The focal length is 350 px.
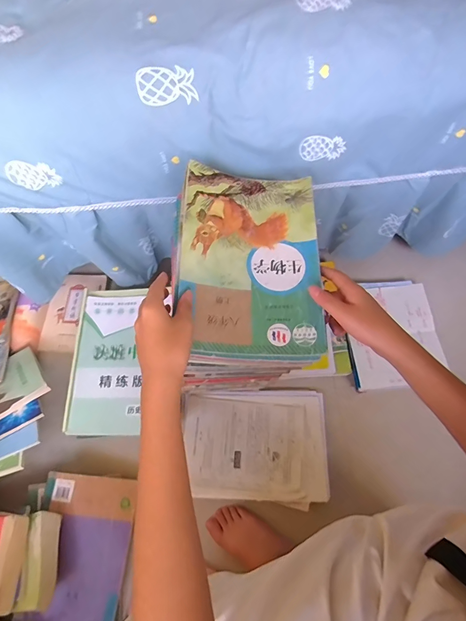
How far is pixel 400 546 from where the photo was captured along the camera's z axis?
1.308 ft

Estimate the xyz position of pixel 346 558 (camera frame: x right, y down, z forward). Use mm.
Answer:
(132, 288, 403)

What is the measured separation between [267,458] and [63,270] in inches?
24.21

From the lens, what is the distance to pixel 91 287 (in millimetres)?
918

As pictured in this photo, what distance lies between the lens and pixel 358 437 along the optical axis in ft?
2.509

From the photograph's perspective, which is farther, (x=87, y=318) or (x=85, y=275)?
(x=85, y=275)

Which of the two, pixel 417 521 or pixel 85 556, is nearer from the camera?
pixel 417 521

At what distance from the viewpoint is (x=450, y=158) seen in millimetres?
569

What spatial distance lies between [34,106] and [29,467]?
0.681 metres

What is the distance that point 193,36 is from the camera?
45.6 centimetres

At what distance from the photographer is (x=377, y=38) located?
45.2 centimetres

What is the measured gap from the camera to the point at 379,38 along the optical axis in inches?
17.81

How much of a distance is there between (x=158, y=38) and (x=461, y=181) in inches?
21.98

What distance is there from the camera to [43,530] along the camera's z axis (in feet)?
2.101

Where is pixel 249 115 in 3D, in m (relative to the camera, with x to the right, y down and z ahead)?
(0.023, -0.272, 0.485)

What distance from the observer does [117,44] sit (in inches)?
18.17

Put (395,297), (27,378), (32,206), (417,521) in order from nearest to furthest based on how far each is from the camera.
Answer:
(417,521) < (32,206) < (27,378) < (395,297)

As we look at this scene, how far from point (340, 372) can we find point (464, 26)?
618mm

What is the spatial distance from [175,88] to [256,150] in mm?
138

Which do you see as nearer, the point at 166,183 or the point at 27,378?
the point at 166,183

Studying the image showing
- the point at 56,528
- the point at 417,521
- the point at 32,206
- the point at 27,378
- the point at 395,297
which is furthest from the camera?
the point at 395,297

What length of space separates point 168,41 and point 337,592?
696mm

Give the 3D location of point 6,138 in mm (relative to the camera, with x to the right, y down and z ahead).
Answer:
(-306, -232, 469)
